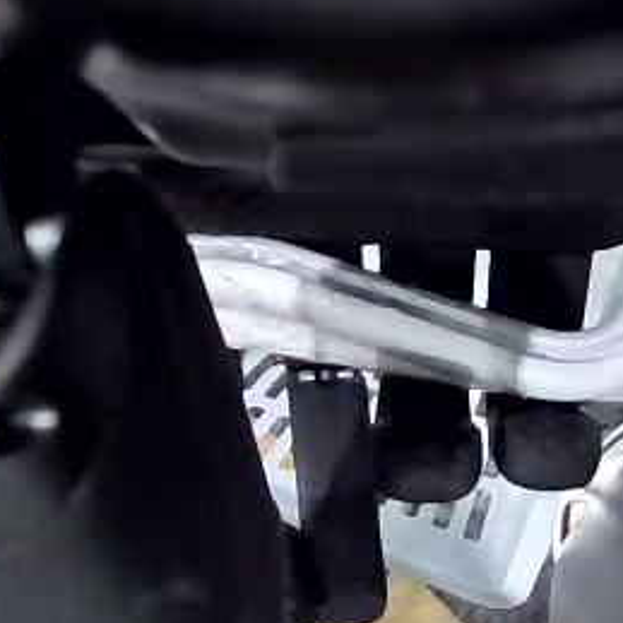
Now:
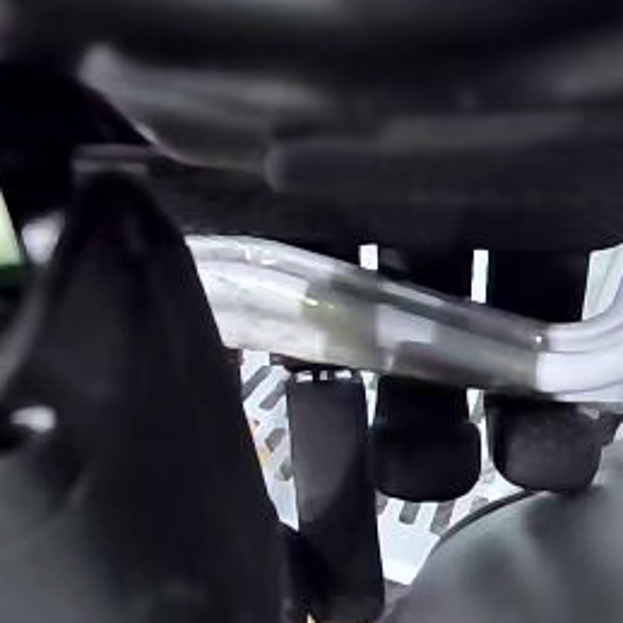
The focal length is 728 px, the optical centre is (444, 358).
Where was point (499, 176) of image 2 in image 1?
on the gripper
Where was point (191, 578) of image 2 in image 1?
on the gripper
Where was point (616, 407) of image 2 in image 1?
on the gripper
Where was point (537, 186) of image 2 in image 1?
on the gripper
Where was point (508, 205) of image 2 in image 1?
on the gripper
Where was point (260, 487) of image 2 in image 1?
on the gripper
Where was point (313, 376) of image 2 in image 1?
on the gripper
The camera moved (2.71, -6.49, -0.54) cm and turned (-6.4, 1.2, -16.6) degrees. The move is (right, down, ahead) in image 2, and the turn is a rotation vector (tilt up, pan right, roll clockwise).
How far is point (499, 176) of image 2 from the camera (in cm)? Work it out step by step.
Same point in image 1: it moves with the camera, so can't triangulate
Estimated depth ≈ 6.2 cm
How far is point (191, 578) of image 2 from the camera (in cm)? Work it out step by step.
Same point in image 1: it moves with the camera, so can't triangulate
Estimated depth ≈ 6.2 cm
